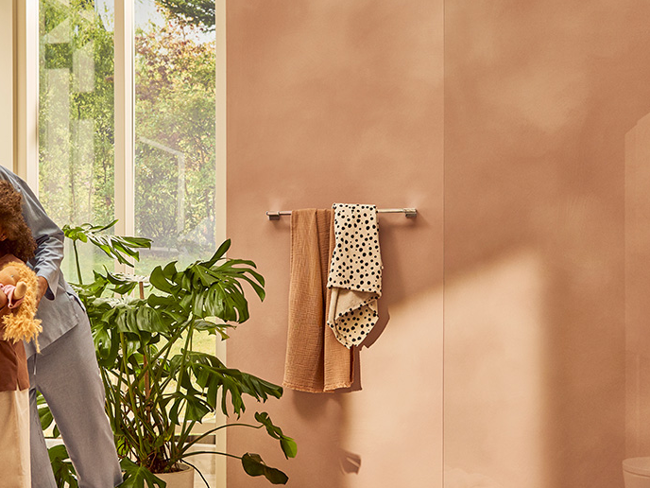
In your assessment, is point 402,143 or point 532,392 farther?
point 402,143

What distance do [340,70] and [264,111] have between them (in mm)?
325

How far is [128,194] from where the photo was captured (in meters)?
3.66

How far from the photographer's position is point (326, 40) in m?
3.47

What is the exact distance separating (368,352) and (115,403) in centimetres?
96

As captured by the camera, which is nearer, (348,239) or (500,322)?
(500,322)

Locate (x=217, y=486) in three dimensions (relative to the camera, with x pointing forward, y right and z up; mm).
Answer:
(3460, -416, -944)

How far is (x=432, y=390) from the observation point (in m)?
3.34

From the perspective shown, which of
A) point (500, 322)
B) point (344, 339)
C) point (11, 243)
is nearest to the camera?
point (11, 243)

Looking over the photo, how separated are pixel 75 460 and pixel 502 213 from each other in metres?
1.40

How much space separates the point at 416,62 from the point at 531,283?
114 cm

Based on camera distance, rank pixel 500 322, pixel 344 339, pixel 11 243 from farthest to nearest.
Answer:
pixel 344 339
pixel 500 322
pixel 11 243

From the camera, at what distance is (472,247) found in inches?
106

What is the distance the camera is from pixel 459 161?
8.84 ft

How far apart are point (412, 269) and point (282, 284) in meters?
0.49

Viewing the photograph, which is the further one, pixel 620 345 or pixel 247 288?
pixel 247 288

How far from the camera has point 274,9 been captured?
351 cm

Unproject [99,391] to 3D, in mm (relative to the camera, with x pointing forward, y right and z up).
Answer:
(2484, -632, -412)

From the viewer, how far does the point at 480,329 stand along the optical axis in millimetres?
2645

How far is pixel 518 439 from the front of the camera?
8.52 feet

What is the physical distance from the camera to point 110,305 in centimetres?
290

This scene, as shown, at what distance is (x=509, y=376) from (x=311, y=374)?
931 mm

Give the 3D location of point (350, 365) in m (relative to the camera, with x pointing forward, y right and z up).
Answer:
(3.30, 0.09, -0.44)
